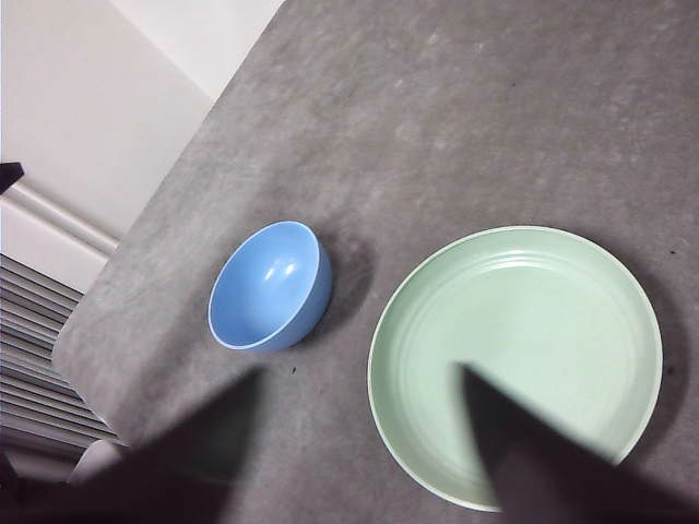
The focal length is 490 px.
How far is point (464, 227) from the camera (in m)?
0.435
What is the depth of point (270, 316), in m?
0.508
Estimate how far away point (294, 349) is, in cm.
47.5
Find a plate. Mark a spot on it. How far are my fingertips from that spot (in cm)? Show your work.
Where the fingertips would meet: pixel (362, 378), depth ≈ 12.3 cm
Plate: pixel (536, 328), depth ≈ 35.5 cm
Ahead = object depth - fingertip depth = 35.5 - 12.3 = 23.2 cm
Right of the fingertips ≈ 12.7 cm
Down from the fingertips ≈ 1.9 cm
Total distance = √(ahead² + right² + down²) = √(23.2² + 12.7² + 1.9²) = 26.5 cm
